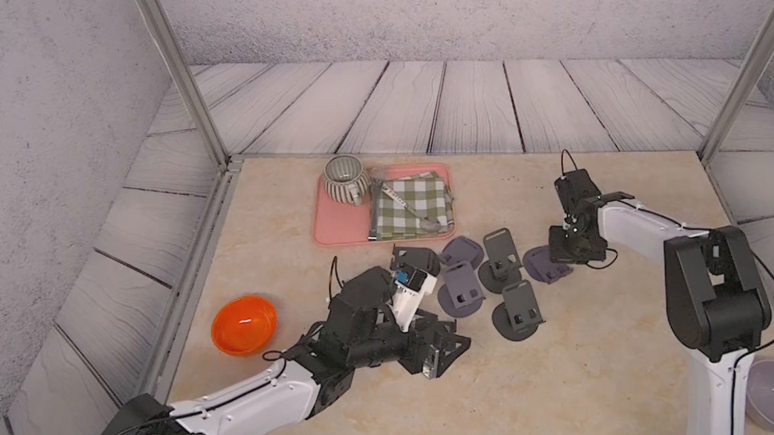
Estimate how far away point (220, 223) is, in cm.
112.8
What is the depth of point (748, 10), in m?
0.995
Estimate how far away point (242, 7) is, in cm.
98.8
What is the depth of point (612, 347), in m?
0.930
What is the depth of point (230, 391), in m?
0.530
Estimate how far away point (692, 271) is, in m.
0.573
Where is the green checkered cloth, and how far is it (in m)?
(428, 195), 1.144 m
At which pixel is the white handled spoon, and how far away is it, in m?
(432, 224), 1.078 m
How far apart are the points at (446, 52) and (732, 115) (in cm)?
65.9
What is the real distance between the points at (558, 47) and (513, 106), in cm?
17.4
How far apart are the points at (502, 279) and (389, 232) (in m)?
0.252
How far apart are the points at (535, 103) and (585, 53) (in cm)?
15.4
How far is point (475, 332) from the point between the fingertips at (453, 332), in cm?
14.1
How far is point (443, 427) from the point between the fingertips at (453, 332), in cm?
16.4
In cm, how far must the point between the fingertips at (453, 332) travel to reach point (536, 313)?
17.9
